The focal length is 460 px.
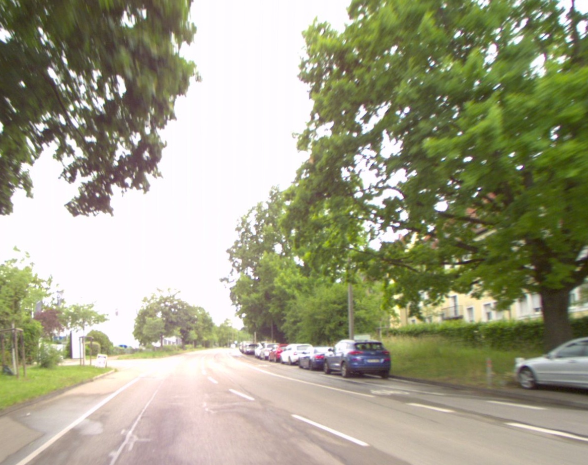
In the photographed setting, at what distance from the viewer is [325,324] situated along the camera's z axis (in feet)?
122

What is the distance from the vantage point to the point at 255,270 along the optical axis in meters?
57.9

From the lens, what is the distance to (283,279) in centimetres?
4918

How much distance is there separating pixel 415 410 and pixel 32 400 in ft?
33.6

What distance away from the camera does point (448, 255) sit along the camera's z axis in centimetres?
2403

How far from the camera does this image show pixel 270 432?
27.2ft

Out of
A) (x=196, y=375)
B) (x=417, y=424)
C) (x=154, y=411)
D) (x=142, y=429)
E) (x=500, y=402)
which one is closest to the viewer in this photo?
(x=142, y=429)

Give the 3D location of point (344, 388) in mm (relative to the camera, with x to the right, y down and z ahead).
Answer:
(1803, 5564, 16700)

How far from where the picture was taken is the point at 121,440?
283 inches

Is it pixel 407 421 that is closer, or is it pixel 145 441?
pixel 145 441

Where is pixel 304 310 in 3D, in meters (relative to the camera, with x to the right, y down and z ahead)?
(0.81, 7.25, 44.79)

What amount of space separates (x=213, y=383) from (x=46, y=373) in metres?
7.43

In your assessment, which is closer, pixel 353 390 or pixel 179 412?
pixel 179 412

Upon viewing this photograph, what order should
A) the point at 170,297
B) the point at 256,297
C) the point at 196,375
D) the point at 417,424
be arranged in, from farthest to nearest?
the point at 170,297, the point at 256,297, the point at 196,375, the point at 417,424

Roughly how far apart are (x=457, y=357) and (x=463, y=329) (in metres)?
10.5

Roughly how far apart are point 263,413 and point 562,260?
13499mm

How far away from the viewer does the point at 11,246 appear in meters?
16.0

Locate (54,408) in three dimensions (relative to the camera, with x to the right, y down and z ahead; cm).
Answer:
(-642, 457, 1072)

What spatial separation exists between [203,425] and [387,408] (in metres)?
5.21

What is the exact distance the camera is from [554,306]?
19.3 m

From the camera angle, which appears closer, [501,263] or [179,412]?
[179,412]

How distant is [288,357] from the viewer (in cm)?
3176

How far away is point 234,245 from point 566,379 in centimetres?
5333
